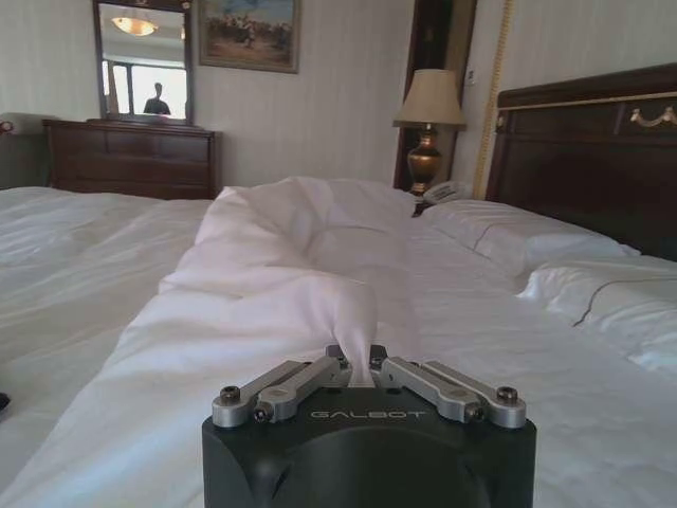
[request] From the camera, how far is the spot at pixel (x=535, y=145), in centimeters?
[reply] roughly 177.6 cm
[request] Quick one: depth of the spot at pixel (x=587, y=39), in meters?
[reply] roughly 1.552 m
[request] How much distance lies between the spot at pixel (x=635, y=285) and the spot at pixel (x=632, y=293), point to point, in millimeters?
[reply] roughly 49 mm
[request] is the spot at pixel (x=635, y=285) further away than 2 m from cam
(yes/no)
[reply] no
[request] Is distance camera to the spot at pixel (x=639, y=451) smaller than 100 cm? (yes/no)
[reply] yes
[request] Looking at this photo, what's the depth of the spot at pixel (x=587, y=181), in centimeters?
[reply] roughly 148.5 cm
